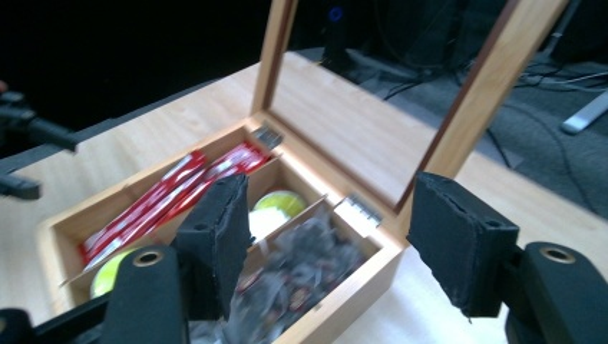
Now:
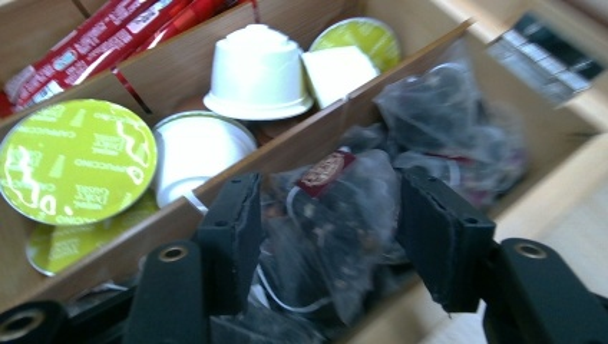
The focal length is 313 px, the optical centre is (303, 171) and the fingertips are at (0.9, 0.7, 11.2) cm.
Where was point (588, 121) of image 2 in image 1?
[375, 243]
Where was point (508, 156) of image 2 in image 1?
[353, 262]
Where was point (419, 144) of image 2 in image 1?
[303, 260]
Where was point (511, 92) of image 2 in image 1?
[348, 229]
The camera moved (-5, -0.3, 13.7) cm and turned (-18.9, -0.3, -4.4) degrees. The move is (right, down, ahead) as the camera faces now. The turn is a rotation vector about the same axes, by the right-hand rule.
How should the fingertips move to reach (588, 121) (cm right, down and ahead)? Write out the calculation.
Same point in image 1: (375, 243)
Lens distortion: small
With the camera's turn undone = (375, 243) rotated by (18.9, 0.3, 4.4) degrees = (373, 144)
Disparity in x = 373 − 588 = -215 px
Pixels from centre = 373 − 303 = 70 px
Depth = (focal length × move right − pixels from centre × move ahead) / disparity = (313 × (-5) − 70 × 13.7) / (-215) = (-1565 − 959) / (-215) = -2524 / (-215) = 11.7 cm
Right of the camera = (x − centre x) × depth / focal length = (588 − 303) × 11.7 / 313 = 10.7 cm
Down from the camera = (y − centre y) × depth / focal length = (121 − 171) × 11.7 / 313 = -1.9 cm
Offset = (right, down, depth) − fingertips = (10.7, -1.9, 11.7) − (0.9, 0.7, 11.2) = (9.8, -2.6, 0.5) cm
Between the fingers? no
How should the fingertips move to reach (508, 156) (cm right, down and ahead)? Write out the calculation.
Same point in image 1: (353, 262)
Lens distortion: small
With the camera's turn undone = (353, 262) rotated by (18.9, 0.3, 4.4) degrees = (350, 160)
Disparity in x = 350 − 508 = -158 px
Pixels from centre = 350 − 303 = 47 px
Depth = (focal length × move right − pixels from centre × move ahead) / disparity = (313 × (-5) − 47 × 13.7) / (-158) = (-1565 − 643.9) / (-158) = -2208.9 / (-158) = 14.0 cm
Right of the camera = (x − centre x) × depth / focal length = (508 − 303) × 14.0 / 313 = 9.2 cm
Down from the camera = (y − centre y) × depth / focal length = (156 − 171) × 14.0 / 313 = -0.7 cm
Offset = (right, down, depth) − fingertips = (9.2, -0.7, 14.0) − (0.9, 0.7, 11.2) = (8.3, -1.4, 2.8) cm
Between the fingers? no
